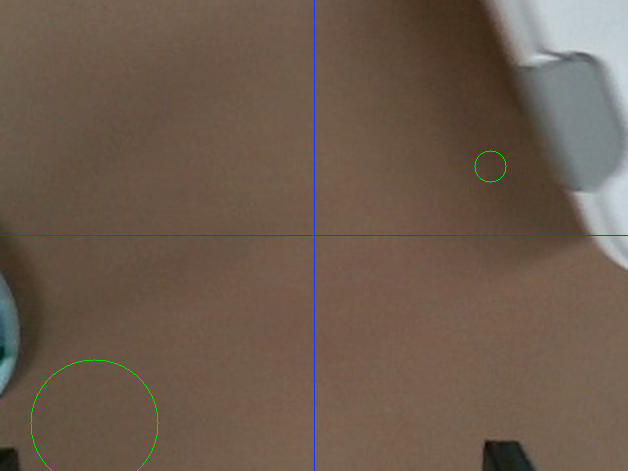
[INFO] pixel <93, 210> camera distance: 19.7 inches
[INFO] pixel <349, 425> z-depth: 23.3 inches
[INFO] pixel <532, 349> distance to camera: 22.9 inches
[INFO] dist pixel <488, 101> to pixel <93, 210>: 10.4 inches
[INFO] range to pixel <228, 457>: 23.3 inches
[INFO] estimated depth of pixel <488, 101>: 19.6 inches
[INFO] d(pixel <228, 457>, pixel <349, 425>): 3.6 inches
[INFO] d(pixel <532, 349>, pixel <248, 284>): 8.5 inches
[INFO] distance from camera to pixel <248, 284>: 21.1 inches
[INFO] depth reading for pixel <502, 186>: 20.6 inches
